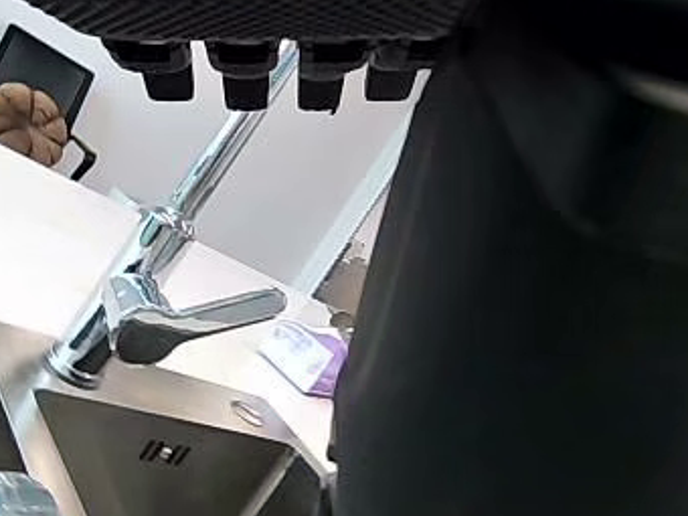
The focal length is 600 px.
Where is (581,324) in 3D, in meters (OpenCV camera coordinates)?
(0.020, 0.005, 0.056)

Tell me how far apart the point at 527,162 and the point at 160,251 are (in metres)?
0.383

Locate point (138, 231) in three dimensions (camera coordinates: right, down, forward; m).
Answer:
(-0.144, -0.019, 0.414)

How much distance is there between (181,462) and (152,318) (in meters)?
0.216

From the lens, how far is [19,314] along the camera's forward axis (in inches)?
19.68

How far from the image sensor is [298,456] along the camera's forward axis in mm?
598

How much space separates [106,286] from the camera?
0.392 m

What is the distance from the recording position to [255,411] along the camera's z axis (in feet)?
2.024

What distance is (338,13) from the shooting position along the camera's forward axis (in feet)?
0.218

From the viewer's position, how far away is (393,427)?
67mm

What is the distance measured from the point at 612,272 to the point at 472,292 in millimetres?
11

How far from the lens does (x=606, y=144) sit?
50 mm

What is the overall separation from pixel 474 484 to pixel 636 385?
0.018m

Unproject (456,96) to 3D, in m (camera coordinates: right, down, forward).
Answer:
(0.011, -0.016, 0.059)

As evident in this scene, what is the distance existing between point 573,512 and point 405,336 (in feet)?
0.073

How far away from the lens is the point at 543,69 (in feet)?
0.176

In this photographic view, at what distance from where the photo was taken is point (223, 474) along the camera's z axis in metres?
0.570
